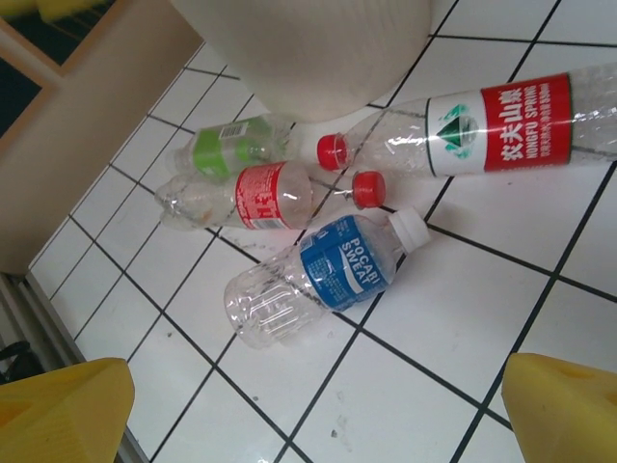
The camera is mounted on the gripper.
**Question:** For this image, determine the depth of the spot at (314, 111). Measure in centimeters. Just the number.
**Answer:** 40.5

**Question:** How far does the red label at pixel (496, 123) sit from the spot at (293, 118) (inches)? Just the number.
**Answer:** 9.1

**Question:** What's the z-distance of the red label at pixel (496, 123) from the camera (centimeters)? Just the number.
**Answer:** 25.6

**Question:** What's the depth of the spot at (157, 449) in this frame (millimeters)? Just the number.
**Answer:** 333

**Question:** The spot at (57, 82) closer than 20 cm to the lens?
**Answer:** No.

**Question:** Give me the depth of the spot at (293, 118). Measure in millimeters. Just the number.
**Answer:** 428

